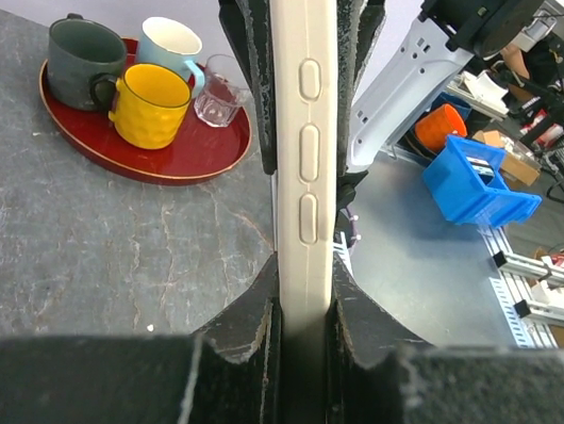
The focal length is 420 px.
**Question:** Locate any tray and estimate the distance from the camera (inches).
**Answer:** column 193, row 161, 24.6 inches

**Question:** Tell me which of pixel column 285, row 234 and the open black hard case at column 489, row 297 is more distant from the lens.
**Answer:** Can't see any open black hard case

